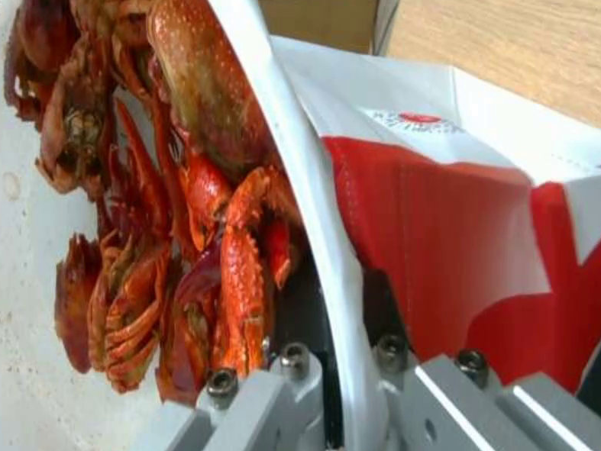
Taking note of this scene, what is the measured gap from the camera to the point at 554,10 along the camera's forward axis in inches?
11.03

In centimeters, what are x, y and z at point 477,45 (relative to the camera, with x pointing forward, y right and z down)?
(32.5, 15.4, -11.7)

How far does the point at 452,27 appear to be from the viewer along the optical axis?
0.344 m

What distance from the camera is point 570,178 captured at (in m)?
0.161

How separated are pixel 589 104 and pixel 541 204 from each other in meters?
0.171

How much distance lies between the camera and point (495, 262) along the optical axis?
0.459ft

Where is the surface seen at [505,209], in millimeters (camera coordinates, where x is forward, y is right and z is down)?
(140, 77, -4)

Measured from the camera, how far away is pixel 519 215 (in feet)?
0.470

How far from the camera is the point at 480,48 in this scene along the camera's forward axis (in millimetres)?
323

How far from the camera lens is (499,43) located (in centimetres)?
31.1

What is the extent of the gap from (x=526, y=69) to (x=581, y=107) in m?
0.045

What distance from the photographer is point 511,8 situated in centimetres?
30.3

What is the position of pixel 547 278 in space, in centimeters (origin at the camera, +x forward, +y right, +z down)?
(14.8, 9.9, 1.6)

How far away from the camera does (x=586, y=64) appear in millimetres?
266
